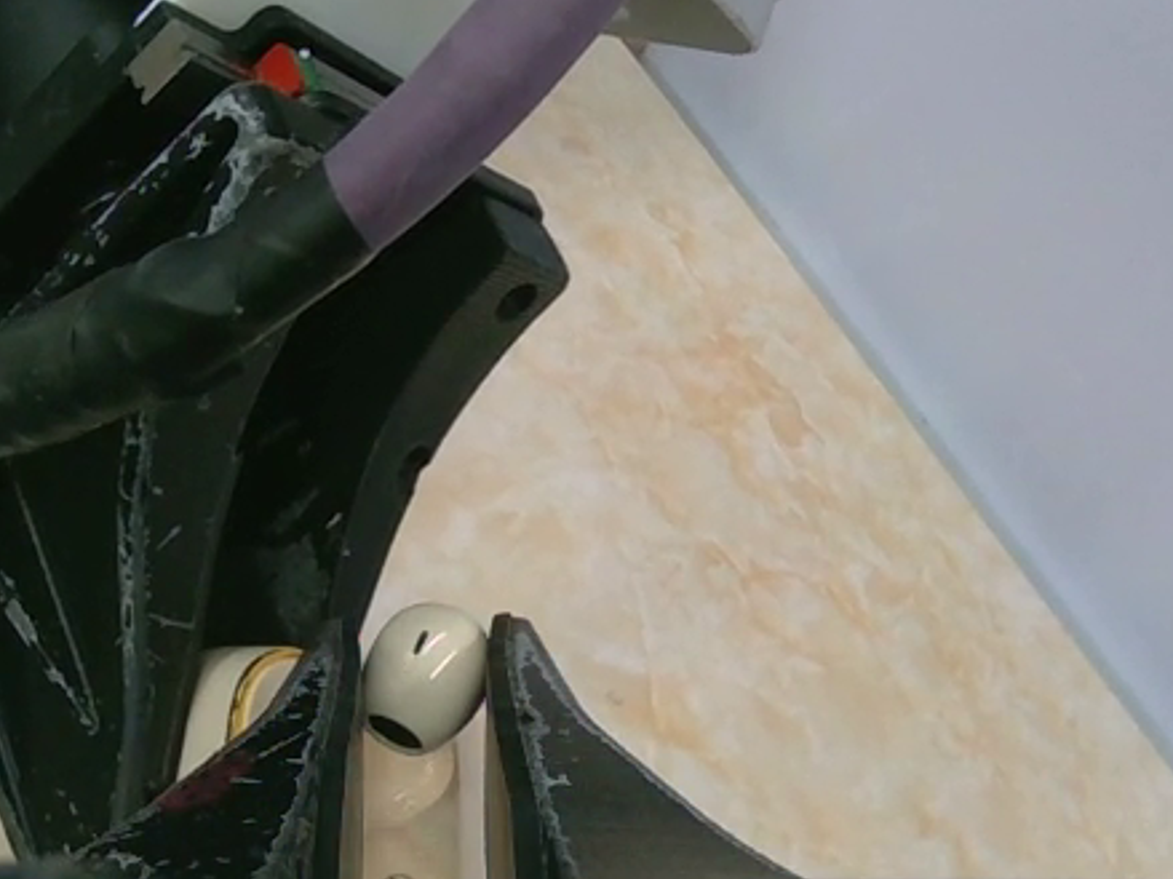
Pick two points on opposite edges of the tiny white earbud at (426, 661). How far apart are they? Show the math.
True size ~ 1.8 cm
Edges: (426, 605), (426, 752)
Size in the image = 752 - 605 = 147 px
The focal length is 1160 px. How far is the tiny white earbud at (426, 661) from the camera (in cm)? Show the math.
Distance = focal length * true size / size in the image = 1160 * 1.8 / 147 = 14.2 cm
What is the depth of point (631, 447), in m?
0.56
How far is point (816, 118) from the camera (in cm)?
67.1
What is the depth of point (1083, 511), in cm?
60.7
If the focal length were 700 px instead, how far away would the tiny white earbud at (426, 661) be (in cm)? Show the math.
Distance = focal length * true size / size in the image = 700 * 1.8 / 147 = 8.6 cm
